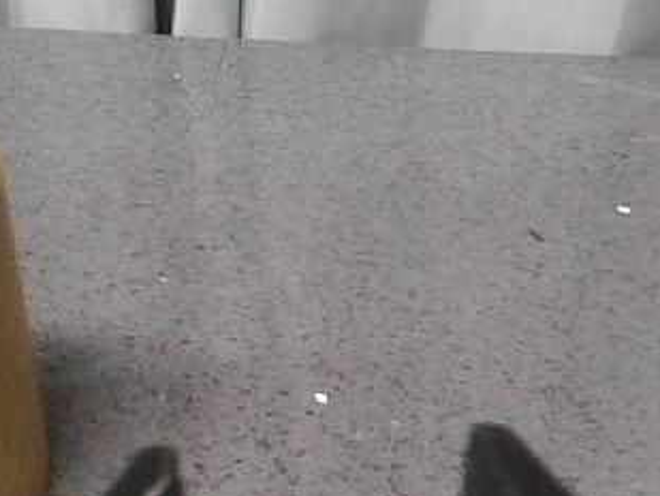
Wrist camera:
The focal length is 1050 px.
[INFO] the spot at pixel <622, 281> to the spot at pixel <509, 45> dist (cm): 25
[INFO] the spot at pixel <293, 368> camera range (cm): 43
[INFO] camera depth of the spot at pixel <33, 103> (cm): 58
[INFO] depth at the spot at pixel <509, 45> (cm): 68
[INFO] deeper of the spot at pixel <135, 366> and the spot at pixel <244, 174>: spot at pixel <244, 174>
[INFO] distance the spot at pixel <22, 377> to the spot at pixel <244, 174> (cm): 23
